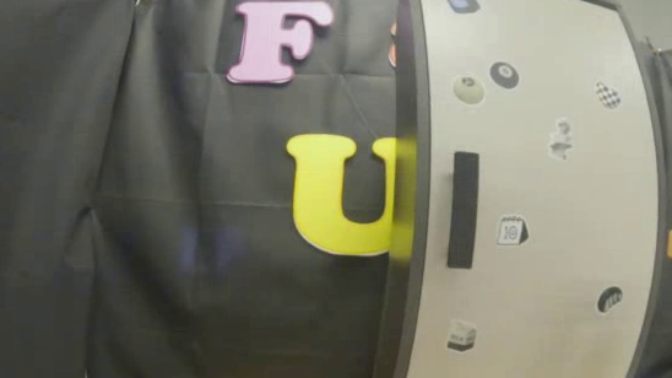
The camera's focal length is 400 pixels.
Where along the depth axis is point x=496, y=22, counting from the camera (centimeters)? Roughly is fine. It's roughly 47cm from the lens.
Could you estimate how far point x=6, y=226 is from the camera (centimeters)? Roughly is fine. Estimated at 61cm.
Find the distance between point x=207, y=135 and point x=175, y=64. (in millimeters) Somewhere around 310mm.
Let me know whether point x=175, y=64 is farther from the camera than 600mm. Yes
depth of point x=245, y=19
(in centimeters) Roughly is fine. Depth: 110cm.
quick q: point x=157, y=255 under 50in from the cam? Yes
